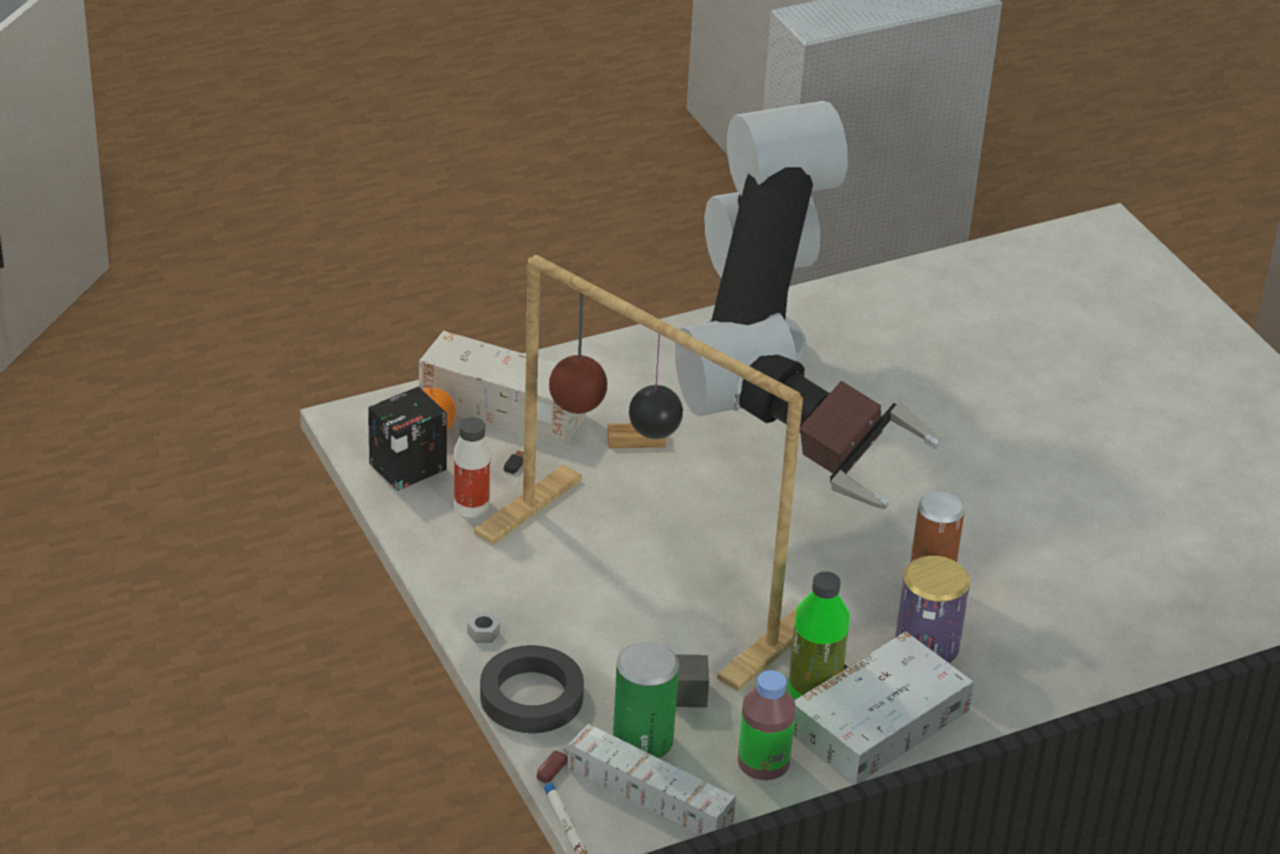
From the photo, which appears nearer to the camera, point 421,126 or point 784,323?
point 784,323

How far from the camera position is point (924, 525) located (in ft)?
10.25

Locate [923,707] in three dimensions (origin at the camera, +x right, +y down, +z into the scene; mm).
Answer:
(307, 304, 3000)

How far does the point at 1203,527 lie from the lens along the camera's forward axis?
3325 millimetres

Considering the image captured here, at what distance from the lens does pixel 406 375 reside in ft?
15.90

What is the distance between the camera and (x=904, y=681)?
3.03 m

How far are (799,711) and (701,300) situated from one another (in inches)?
83.97

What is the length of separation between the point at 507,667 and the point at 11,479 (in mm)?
1776

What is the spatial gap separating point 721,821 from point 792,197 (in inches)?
30.27

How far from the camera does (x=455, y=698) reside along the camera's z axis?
13.873 feet

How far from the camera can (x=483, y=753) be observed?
13.584 ft

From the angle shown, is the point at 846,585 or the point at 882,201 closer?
the point at 846,585

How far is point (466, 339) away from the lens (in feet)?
11.28

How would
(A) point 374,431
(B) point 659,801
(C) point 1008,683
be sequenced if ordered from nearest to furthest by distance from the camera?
1. (B) point 659,801
2. (C) point 1008,683
3. (A) point 374,431

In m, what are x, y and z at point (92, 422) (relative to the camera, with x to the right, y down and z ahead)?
(-0.931, -0.008, 4.709)

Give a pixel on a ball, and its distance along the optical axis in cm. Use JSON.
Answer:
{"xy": [578, 384], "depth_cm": 309.2}

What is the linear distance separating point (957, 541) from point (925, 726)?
24.1 centimetres

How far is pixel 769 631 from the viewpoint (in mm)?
3103
